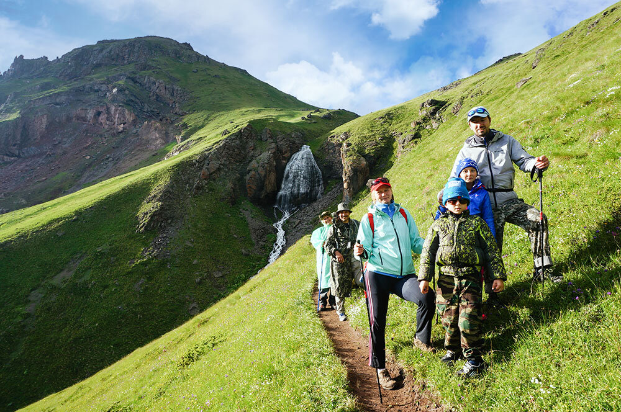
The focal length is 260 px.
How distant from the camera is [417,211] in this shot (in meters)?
15.2

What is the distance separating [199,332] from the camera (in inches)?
819

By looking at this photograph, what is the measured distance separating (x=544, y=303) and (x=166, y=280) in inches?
1946

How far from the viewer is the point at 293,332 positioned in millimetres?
8711

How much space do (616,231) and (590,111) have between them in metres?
11.3

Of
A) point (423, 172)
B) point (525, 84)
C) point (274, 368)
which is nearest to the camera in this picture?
point (274, 368)

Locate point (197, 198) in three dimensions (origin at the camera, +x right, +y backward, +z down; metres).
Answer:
(-26.28, -59.78, -1.80)

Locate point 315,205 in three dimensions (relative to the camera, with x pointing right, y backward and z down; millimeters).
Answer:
(1191, -65938, -79)

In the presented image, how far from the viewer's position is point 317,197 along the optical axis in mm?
69188

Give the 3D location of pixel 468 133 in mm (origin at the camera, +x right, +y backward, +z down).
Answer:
(17472, -28500, -8067)

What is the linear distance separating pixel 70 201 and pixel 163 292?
40.4 meters

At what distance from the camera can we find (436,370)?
4.88 meters

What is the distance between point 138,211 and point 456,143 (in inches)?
2281

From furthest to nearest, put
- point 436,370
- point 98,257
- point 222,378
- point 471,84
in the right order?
point 471,84 > point 98,257 > point 222,378 > point 436,370

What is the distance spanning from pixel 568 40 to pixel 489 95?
1563 centimetres

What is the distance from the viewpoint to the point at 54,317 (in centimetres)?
3672

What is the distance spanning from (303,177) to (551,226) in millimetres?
65965

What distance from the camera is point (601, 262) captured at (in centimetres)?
482

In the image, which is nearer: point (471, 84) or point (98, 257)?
point (98, 257)

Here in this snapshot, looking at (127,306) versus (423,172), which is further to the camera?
(127,306)

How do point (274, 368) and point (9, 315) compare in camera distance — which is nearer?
point (274, 368)

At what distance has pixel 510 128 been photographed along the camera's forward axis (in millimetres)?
17531

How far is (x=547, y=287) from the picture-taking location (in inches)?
200
